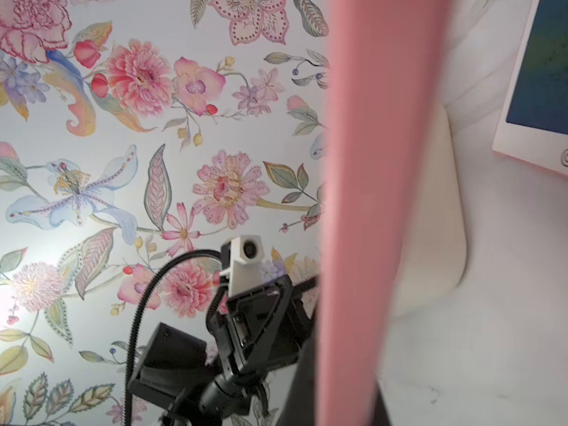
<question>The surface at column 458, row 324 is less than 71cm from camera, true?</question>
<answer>Yes.</answer>
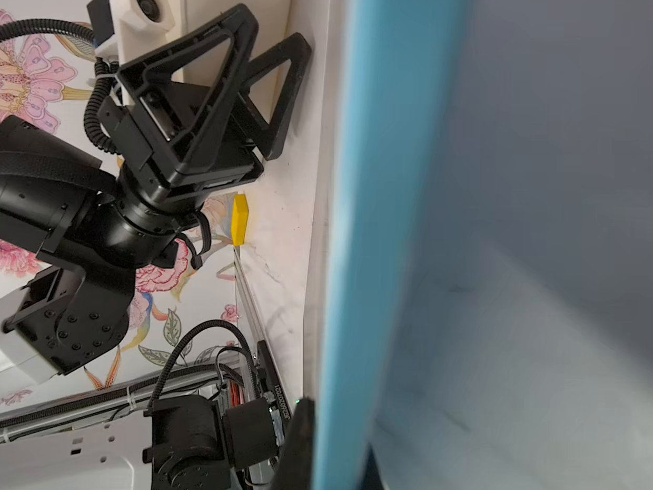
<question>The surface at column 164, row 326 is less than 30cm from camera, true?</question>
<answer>No.</answer>
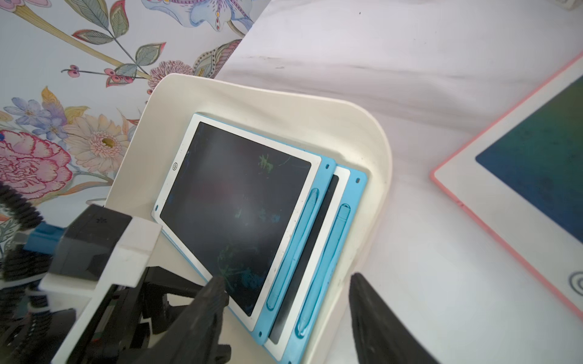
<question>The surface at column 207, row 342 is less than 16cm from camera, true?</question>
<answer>Yes.</answer>
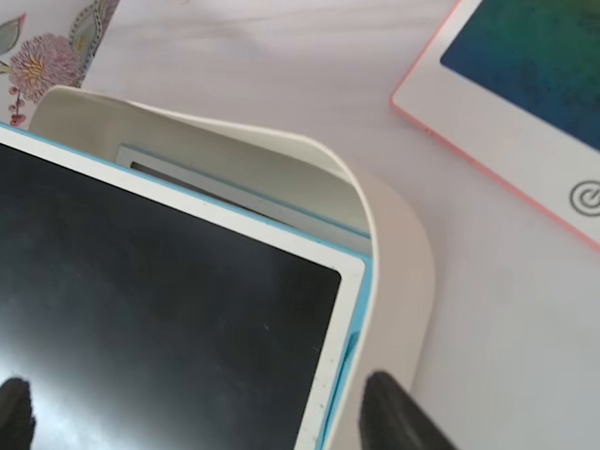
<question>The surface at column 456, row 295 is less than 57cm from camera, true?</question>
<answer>Yes.</answer>
